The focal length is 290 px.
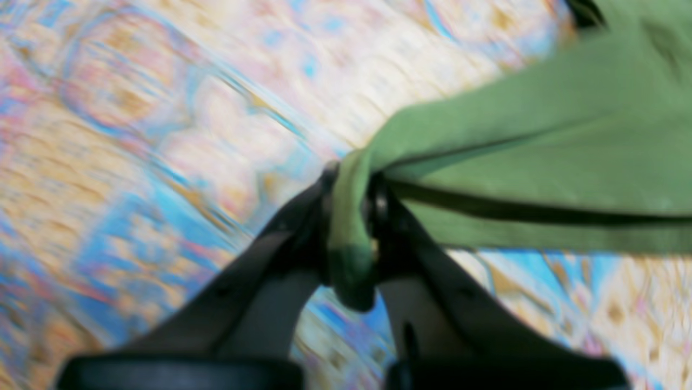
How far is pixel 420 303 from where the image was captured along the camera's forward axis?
7.0cm

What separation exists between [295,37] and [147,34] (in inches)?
4.11

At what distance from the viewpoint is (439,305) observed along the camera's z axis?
0.06 metres

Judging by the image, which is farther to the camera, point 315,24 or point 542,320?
point 315,24

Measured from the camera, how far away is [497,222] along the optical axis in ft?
0.52

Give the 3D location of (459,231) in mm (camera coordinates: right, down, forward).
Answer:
(58, 18, 159)

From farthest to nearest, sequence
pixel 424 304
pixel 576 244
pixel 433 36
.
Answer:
pixel 433 36 > pixel 576 244 > pixel 424 304

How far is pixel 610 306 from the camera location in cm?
15.7

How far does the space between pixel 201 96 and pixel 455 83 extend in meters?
0.16

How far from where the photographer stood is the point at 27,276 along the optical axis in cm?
18.8

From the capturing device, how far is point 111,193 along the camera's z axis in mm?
189

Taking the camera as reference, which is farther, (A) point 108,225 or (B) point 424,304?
(A) point 108,225

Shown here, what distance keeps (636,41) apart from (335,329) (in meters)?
0.24

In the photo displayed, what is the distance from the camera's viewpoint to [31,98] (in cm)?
20.3

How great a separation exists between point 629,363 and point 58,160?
0.37 metres

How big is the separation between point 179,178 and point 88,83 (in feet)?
0.32

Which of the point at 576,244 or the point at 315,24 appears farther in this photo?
the point at 315,24

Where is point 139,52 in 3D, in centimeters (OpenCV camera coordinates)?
(-14.5, -9.9, 19.8)

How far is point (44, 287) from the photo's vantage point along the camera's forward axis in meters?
0.19

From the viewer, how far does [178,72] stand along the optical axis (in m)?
0.19

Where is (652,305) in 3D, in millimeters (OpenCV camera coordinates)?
(163, 58, 155)

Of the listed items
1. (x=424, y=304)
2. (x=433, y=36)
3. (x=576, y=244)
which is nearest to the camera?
(x=424, y=304)

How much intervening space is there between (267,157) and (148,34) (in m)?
0.12
